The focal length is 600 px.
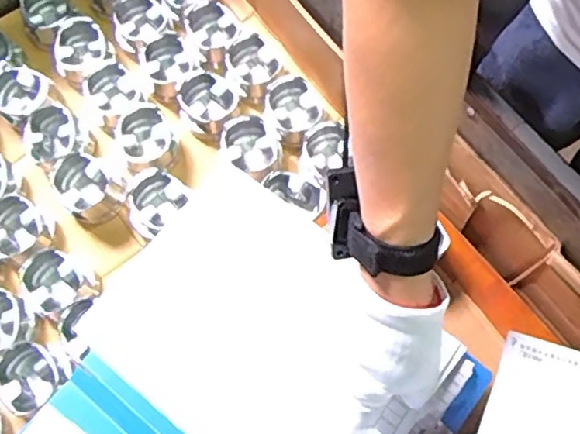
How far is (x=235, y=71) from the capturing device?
29.48 inches

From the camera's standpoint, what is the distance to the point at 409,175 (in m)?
0.368

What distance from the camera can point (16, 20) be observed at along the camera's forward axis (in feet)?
2.663

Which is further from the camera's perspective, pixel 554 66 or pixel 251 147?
pixel 251 147

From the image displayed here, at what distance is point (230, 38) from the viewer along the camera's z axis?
2.530 feet

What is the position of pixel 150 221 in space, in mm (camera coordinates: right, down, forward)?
(-158, 5, 680)

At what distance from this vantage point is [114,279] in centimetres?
69.0

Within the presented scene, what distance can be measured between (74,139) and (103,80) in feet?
0.295

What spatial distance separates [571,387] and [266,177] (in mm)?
384

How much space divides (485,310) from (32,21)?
65.8 centimetres

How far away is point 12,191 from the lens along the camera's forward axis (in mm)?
713

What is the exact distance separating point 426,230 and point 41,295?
456 millimetres

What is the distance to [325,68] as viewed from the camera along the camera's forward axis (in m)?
0.718

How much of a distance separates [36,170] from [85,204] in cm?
9.5

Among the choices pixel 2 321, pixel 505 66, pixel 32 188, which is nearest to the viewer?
pixel 505 66

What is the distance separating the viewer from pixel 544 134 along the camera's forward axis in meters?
0.511

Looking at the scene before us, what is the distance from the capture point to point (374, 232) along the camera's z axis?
0.395m

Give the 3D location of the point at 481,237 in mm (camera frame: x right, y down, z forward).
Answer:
(204, 22, 637)

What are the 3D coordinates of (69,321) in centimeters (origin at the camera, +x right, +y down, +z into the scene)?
(-23.3, 11.0, 63.3)

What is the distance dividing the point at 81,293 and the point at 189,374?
145 mm

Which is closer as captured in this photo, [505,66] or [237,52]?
[505,66]

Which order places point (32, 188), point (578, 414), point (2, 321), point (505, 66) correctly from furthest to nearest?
point (32, 188) → point (2, 321) → point (505, 66) → point (578, 414)
